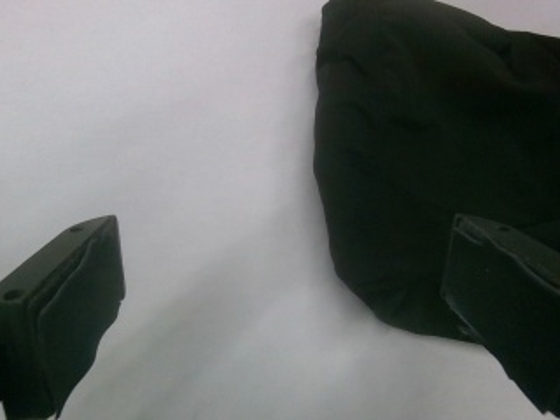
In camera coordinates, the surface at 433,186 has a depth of 184 millimetres.
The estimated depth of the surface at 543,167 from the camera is 211 millimetres.
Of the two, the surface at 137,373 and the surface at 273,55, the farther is the surface at 273,55.
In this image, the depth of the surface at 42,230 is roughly 144 millimetres.
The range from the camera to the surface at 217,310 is 144 millimetres.
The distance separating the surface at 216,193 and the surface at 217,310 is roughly 53 millimetres.
